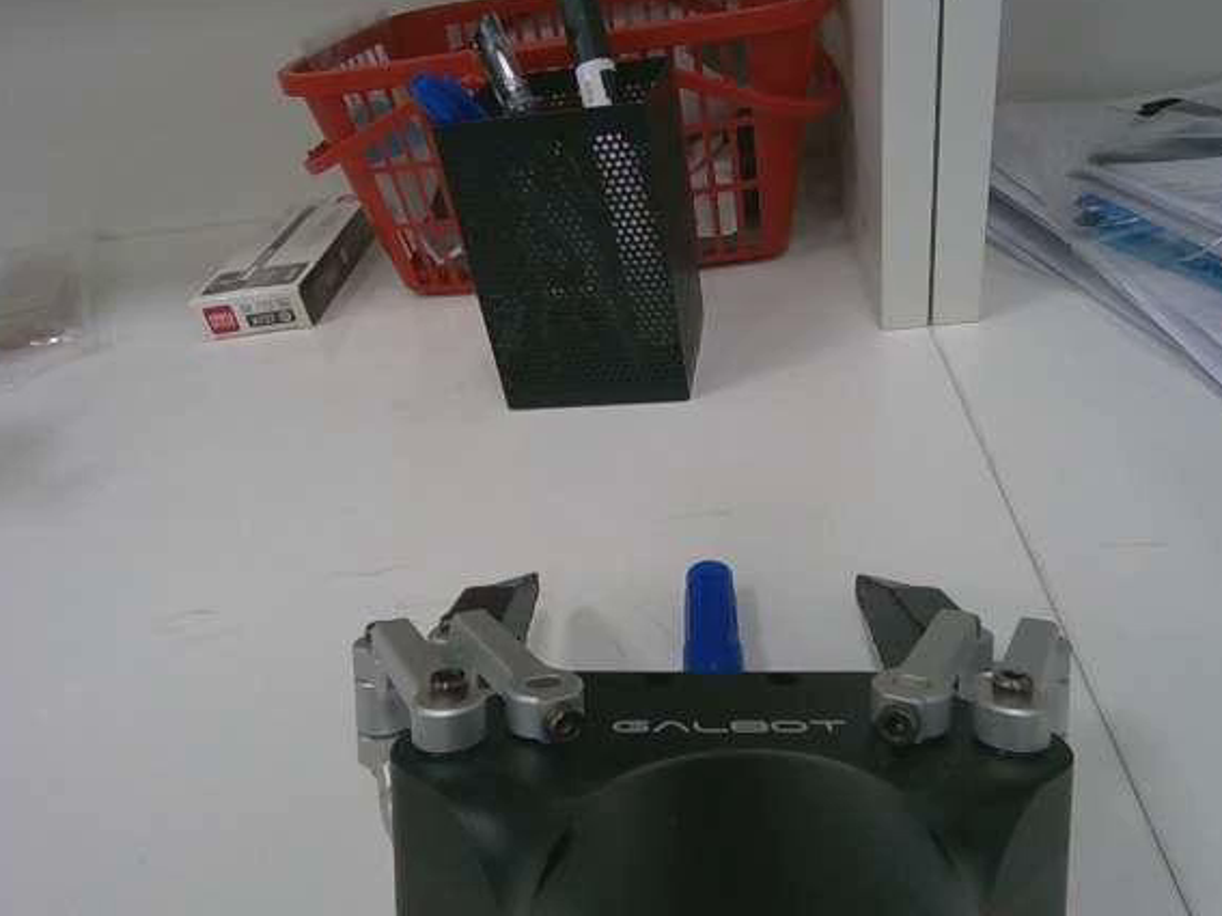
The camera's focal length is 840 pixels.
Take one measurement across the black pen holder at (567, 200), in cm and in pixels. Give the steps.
Actual span ≈ 12.1 cm
Opposite edges: (552, 72), (593, 403)
Span in the image = √((593 − 552)² + (403 − 72)²) = 334 px
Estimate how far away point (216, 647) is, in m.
0.235
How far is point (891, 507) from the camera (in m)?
0.246
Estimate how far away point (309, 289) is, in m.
0.410
